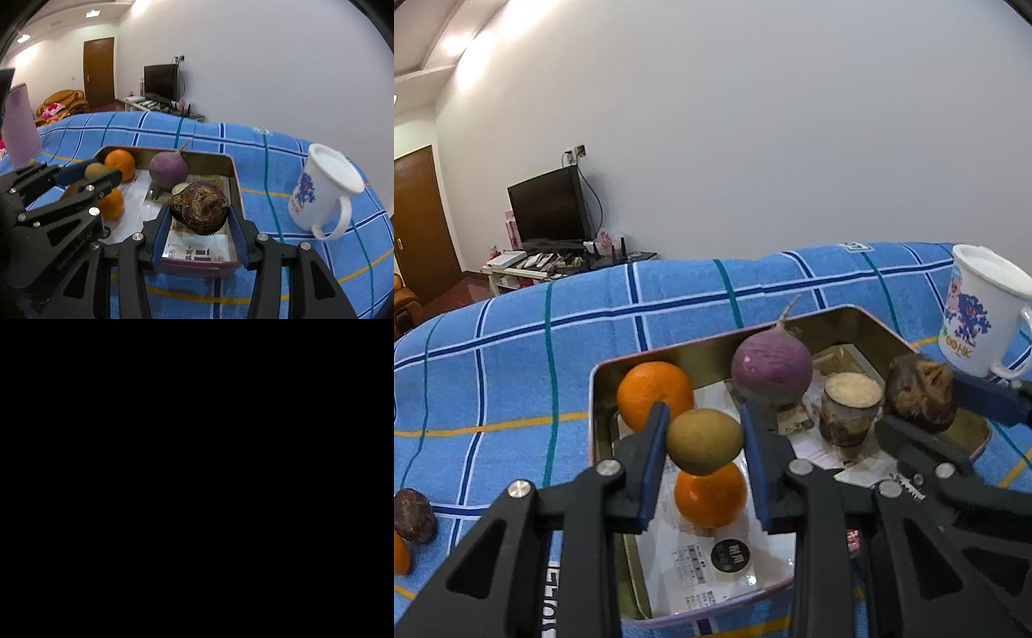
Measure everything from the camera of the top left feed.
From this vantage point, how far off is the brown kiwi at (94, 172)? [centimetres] Estimated at 12.0 centimetres.
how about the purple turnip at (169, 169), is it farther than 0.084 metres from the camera yes
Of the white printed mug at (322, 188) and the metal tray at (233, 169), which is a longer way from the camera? It's the metal tray.
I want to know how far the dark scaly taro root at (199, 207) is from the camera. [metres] 0.104 metres.
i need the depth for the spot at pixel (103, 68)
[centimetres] Roughly 278.2 centimetres from the viewpoint.
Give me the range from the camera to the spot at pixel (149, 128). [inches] Maybe 10.2 inches.
